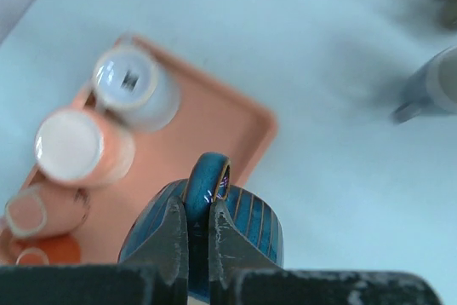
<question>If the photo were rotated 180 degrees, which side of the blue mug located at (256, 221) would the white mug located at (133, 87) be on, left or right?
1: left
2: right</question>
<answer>2</answer>
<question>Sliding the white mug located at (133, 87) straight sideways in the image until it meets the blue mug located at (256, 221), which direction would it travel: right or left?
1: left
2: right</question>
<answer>2</answer>
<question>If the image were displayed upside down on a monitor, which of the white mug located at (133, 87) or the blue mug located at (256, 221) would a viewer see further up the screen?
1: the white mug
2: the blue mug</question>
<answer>2</answer>
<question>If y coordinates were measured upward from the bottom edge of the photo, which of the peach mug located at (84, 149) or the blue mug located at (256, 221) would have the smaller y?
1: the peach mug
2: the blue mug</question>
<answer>2</answer>
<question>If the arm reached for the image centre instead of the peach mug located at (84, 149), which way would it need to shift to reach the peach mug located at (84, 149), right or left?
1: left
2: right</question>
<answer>1</answer>
